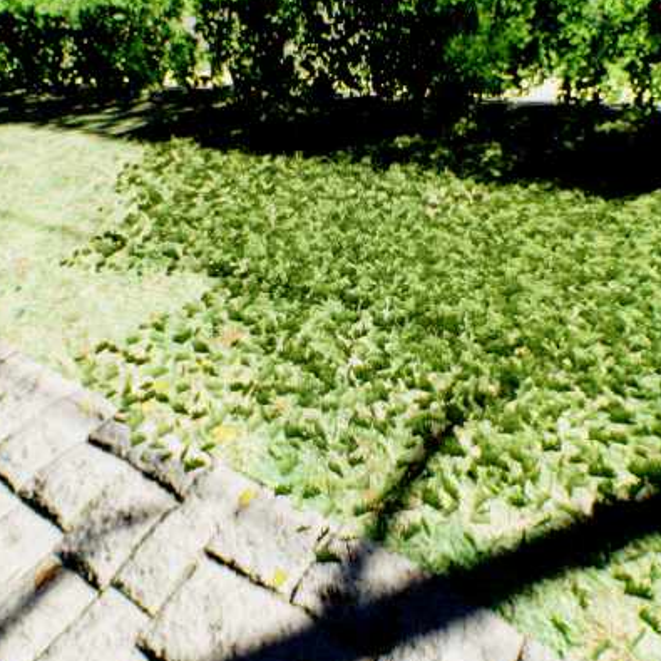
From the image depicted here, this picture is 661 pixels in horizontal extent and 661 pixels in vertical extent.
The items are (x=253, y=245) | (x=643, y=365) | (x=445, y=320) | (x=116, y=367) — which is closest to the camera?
(x=643, y=365)

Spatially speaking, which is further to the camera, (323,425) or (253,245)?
(253,245)

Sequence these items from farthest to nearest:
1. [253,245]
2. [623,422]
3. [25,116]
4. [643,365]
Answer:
1. [25,116]
2. [253,245]
3. [643,365]
4. [623,422]

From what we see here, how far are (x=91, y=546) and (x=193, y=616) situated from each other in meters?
0.64

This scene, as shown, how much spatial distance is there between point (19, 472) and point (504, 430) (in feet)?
8.24

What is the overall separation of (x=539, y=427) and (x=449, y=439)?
0.46m

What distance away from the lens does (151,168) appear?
649 centimetres

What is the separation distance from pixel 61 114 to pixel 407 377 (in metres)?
9.61

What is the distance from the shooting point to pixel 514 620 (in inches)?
79.5

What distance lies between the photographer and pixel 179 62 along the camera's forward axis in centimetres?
804

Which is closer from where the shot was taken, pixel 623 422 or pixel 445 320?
pixel 623 422

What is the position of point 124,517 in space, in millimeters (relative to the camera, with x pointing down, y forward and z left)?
(856, 2636, 950)

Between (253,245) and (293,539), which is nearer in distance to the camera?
(293,539)

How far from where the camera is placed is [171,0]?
295 inches

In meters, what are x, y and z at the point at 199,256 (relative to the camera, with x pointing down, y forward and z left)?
(-0.65, 4.57, 1.10)

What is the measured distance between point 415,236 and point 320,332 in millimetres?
1298

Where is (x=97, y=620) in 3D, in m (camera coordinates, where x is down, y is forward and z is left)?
(1.13, 2.28, 0.91)

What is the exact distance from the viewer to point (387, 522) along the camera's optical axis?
2.40m

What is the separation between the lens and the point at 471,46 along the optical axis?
221 inches

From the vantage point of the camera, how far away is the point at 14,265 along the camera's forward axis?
16.3 feet

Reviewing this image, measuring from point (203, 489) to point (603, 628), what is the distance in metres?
1.76

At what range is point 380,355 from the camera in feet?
10.6

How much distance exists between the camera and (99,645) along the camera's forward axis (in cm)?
220
